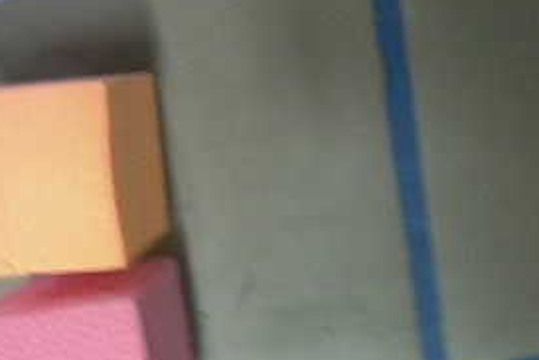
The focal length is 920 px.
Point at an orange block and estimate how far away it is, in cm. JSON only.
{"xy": [48, 171], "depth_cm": 28.6}
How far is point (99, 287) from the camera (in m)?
0.32
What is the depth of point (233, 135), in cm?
34.2
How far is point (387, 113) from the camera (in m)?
0.34
